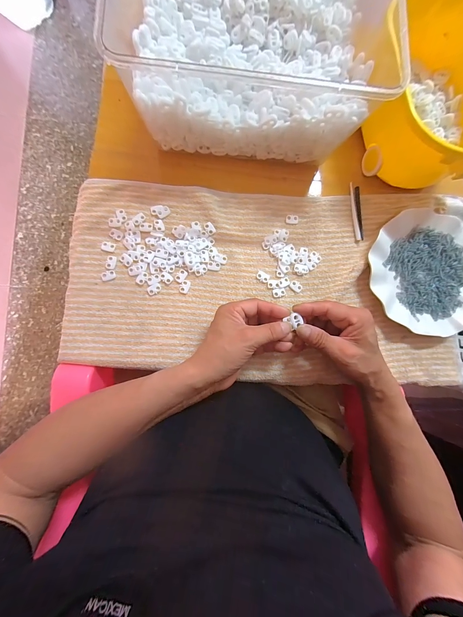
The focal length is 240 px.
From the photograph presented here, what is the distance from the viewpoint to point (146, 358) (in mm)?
325

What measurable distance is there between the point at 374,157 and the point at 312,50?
6.36 inches

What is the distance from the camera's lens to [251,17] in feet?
0.989

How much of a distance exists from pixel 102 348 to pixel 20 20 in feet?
4.551

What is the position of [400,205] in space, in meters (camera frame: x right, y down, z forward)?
(0.270, -0.165, 0.383)

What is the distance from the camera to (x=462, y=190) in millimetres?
399

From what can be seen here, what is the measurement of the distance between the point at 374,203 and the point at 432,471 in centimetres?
38.0

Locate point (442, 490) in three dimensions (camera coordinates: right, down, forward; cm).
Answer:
(25.8, 22.3, 29.1)

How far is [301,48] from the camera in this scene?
31.3cm

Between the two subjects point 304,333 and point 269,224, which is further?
point 269,224

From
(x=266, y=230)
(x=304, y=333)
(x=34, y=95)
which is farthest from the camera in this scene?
(x=34, y=95)

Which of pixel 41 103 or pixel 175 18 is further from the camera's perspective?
pixel 41 103

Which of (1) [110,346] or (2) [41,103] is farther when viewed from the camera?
(2) [41,103]

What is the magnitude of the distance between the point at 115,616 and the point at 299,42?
22.91 inches

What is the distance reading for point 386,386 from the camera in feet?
0.952

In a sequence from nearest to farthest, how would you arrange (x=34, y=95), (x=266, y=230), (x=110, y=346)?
(x=110, y=346) → (x=266, y=230) → (x=34, y=95)

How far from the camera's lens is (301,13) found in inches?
12.11

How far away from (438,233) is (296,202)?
22.4cm

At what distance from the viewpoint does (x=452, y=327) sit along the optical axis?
1.153 feet

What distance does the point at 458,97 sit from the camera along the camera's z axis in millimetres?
353

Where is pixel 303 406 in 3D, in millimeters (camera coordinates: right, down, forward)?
(115, 156, 380)

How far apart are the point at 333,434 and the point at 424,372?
168 mm

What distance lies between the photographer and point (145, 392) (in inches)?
10.27
